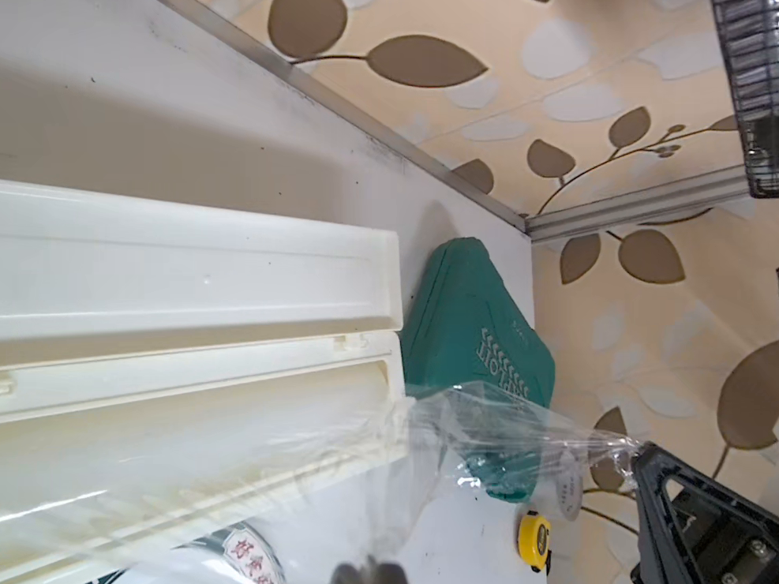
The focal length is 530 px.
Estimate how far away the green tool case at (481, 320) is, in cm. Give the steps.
True size ≈ 13.6 cm
Opposite edges: (476, 381), (487, 252)
Apparent size = √((487 − 476)² + (381 − 252)²) = 129 px
Depth = focal length × true size ÷ apparent size = 530 × 13.6 ÷ 129 = 55.9 cm
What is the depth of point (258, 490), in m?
0.31
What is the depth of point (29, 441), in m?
0.23
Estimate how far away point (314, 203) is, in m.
0.48
